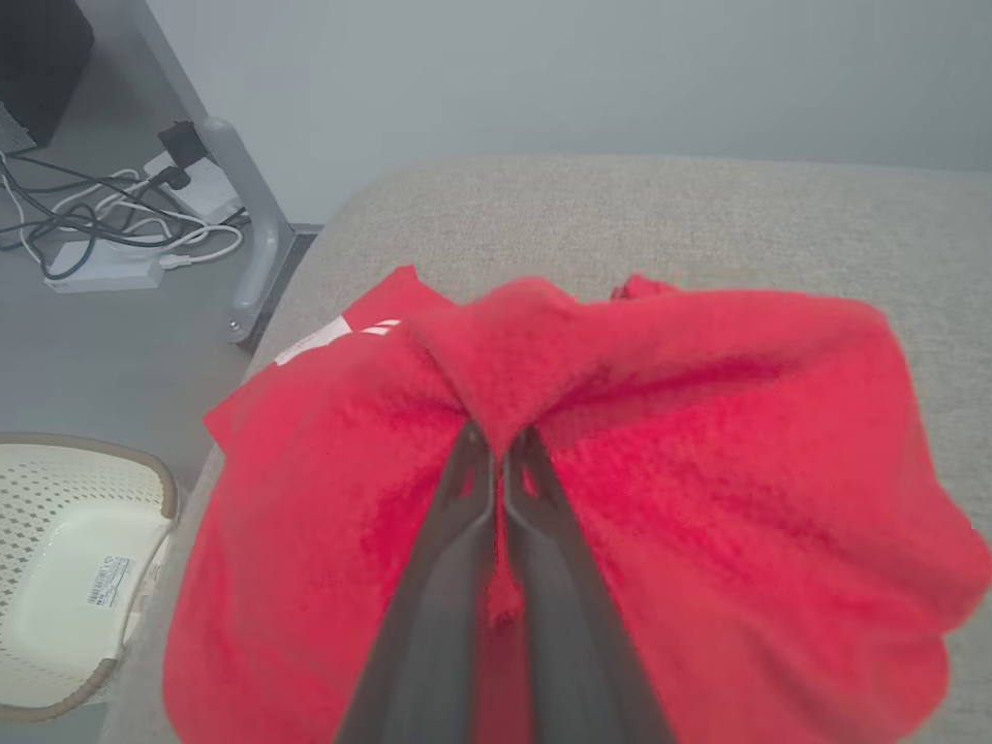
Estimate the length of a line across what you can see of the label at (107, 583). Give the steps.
Physical size: about 5.7 cm
Edges: (98, 606), (120, 556)
Size in pixels = sqrt((120 - 98)^2 + (606 - 556)^2) = 55 px
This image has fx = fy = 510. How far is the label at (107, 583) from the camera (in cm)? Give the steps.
Distance = focal length * physical size / size in pixels = 510 * 5.7 / 55 = 52.9 cm
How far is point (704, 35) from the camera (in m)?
0.452
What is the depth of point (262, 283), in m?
0.678
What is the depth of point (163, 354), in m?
0.721
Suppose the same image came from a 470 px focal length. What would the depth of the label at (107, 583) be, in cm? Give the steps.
Distance = focal length * physical size / size in pixels = 470 * 5.7 / 55 = 48.7 cm
